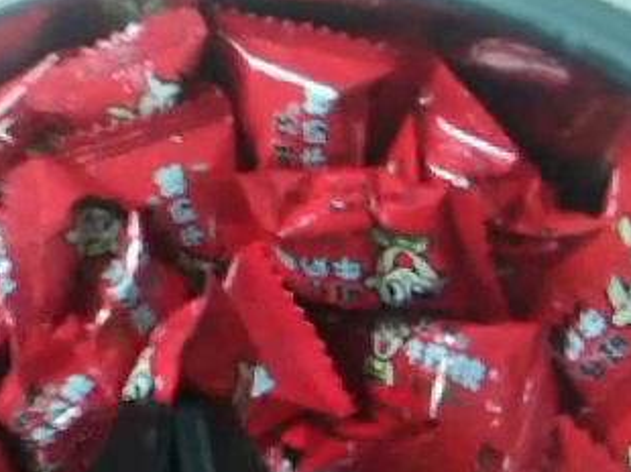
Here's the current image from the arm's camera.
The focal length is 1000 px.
> depth of the spot at (x=558, y=383)
I need it in mm. Answer in JSON.
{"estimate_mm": 155}
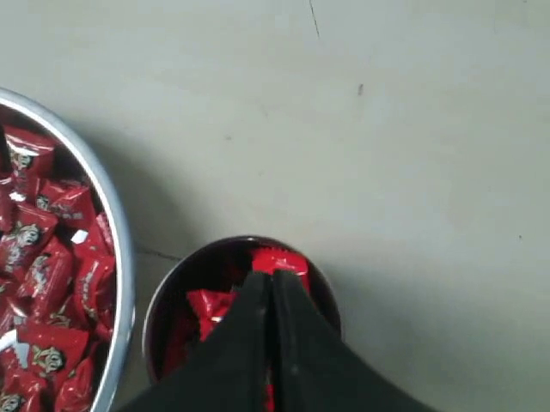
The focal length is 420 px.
> depth of the spot at (x=384, y=347)
I need it in mm. Answer in JSON.
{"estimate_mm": 210}
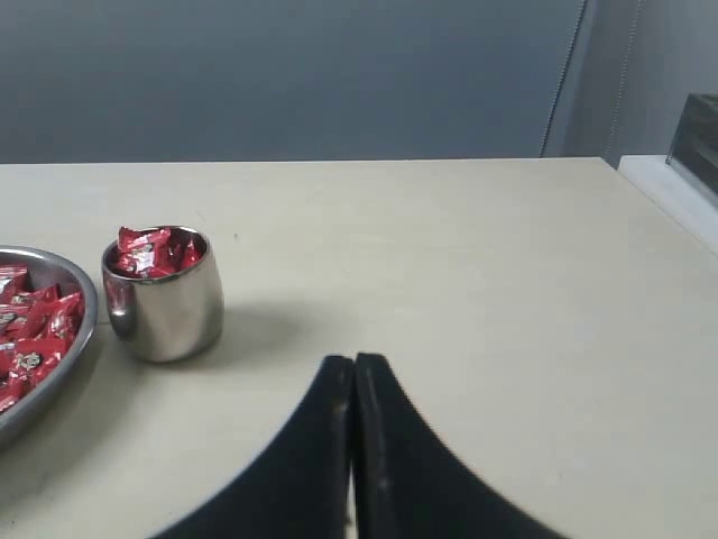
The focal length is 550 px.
> depth of the spot at (x=508, y=228)
I need it in mm. Answer in JSON.
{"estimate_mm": 546}
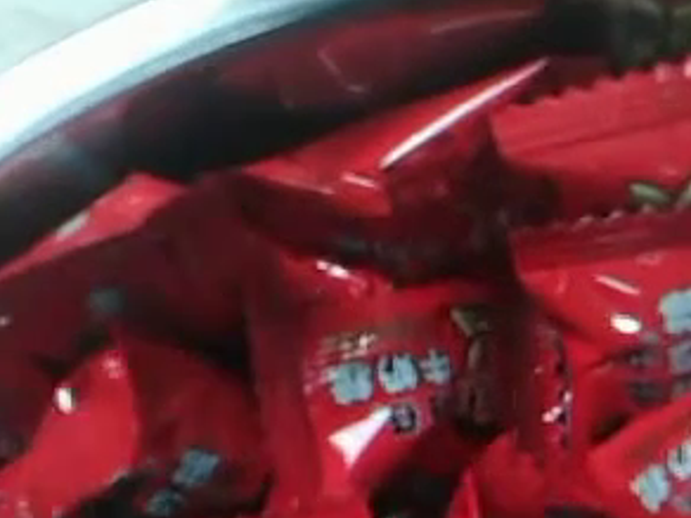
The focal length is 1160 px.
> depth of the spot at (x=105, y=301)
I need it in mm. Answer in JSON.
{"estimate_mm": 121}
